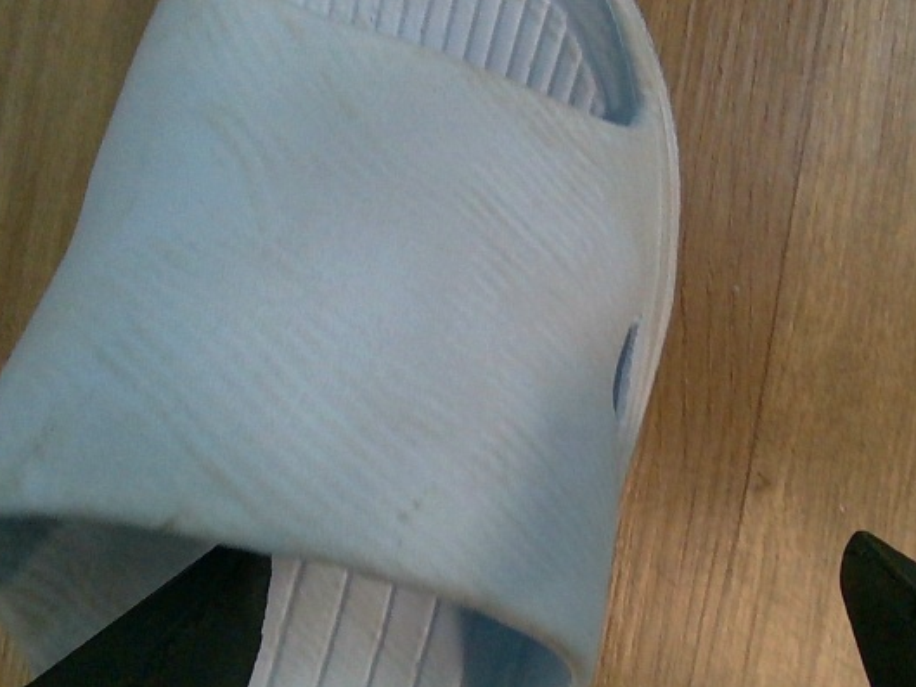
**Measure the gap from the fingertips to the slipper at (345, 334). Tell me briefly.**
The straight-line distance between the gripper tips and the slipper at (345, 334) is 44 millimetres.

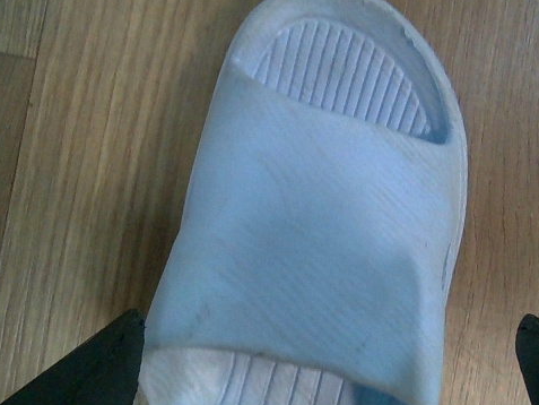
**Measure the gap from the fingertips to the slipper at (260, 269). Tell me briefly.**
The straight-line distance between the gripper tips and the slipper at (260, 269) is 26 millimetres.

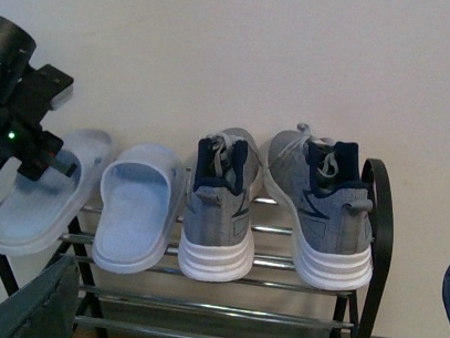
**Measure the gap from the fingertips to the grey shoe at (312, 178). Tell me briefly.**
The straight-line distance between the gripper tips and the grey shoe at (312, 178) is 352 millimetres.

